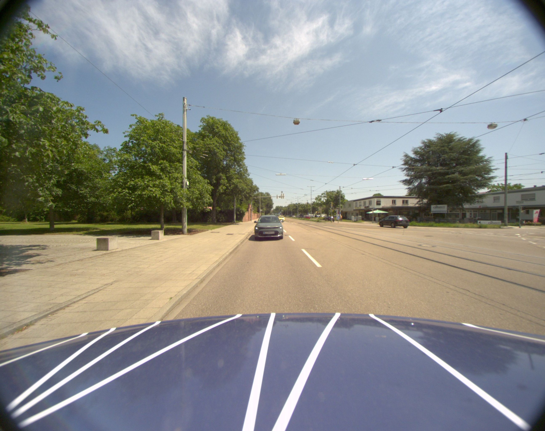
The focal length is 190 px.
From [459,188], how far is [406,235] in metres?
32.0

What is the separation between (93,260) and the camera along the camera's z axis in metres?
6.41

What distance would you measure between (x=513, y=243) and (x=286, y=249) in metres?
13.3

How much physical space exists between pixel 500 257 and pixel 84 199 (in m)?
24.8

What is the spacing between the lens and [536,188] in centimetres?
3598

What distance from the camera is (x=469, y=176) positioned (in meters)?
33.5

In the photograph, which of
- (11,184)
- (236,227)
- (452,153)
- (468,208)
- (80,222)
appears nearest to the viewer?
(11,184)

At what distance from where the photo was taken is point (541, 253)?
8.19 m

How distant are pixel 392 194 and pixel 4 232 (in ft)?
217

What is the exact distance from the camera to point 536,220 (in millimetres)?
37398

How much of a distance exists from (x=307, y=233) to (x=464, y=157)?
40.4 m

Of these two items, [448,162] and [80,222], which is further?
[448,162]

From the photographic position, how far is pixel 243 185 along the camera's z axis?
995 inches

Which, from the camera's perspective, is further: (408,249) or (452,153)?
(452,153)

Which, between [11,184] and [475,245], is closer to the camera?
[11,184]

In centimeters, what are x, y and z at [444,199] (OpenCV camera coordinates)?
(3340, -355, 3746)

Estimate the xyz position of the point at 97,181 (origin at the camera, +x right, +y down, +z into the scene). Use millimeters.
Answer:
(-13757, -2771, 14910)

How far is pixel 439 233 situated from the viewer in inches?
630

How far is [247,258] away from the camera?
7.49 m

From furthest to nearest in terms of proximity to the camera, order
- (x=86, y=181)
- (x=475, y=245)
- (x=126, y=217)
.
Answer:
(x=126, y=217), (x=86, y=181), (x=475, y=245)

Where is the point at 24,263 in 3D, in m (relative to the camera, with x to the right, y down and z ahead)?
(-7.68, 1.41, 5.91)

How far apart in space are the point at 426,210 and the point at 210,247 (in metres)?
51.0

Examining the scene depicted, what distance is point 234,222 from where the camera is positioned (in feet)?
106
